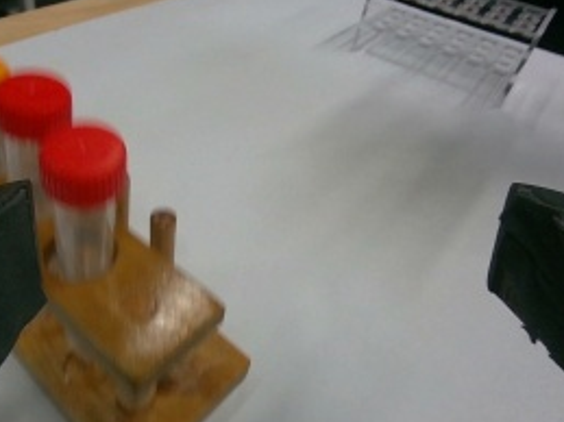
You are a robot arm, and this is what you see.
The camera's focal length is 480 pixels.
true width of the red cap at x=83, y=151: 2.0 centimeters
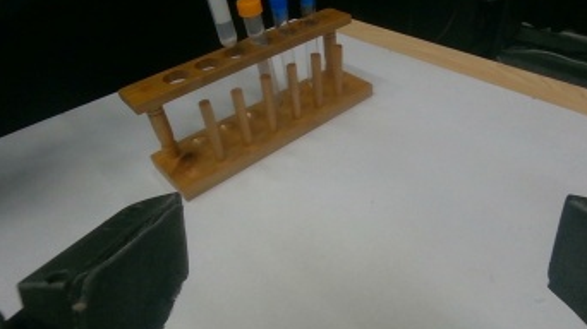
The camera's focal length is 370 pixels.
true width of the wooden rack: 10.1 centimeters
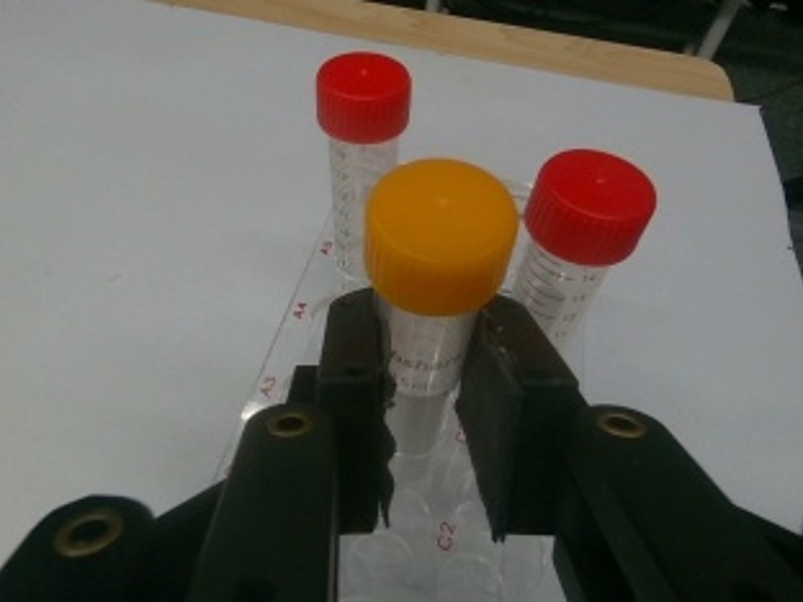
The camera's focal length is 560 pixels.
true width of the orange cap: 1.6 centimeters
